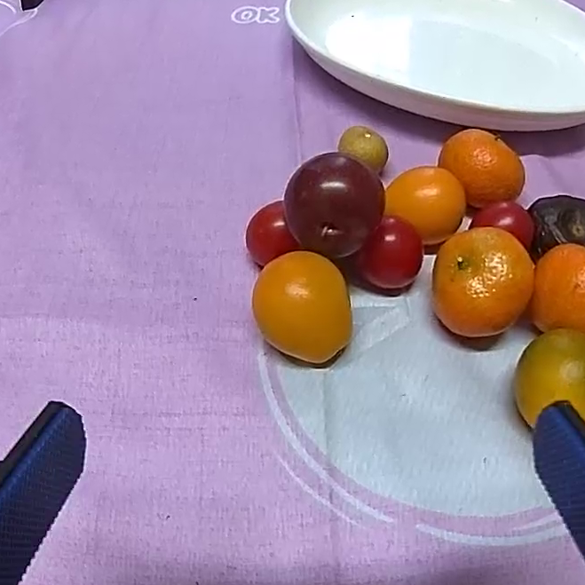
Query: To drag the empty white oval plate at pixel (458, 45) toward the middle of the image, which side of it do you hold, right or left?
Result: left
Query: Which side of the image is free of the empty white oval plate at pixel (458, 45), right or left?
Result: left
